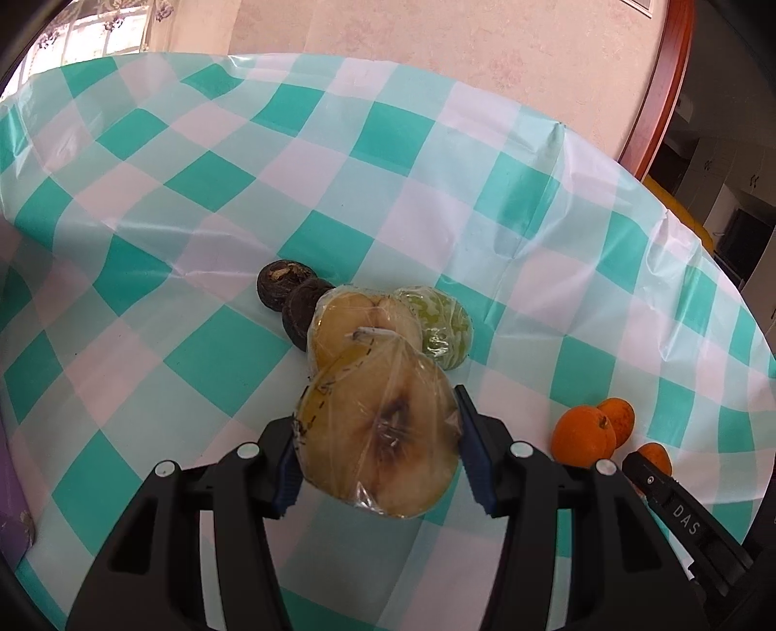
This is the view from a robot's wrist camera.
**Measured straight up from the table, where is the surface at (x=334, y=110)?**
10.8 centimeters

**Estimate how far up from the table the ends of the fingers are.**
2.7 centimeters

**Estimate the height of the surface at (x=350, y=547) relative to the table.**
0.0 centimeters

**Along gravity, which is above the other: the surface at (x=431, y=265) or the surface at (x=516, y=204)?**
The surface at (x=516, y=204)

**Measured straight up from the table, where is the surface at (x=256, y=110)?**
9.8 centimeters

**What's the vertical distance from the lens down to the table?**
14.0 centimeters

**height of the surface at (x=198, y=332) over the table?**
0.0 centimeters

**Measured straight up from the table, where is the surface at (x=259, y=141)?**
7.3 centimeters

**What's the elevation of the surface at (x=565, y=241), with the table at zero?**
8.1 centimeters

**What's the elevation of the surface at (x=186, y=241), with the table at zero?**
2.7 centimeters

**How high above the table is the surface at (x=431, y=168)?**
8.5 centimeters

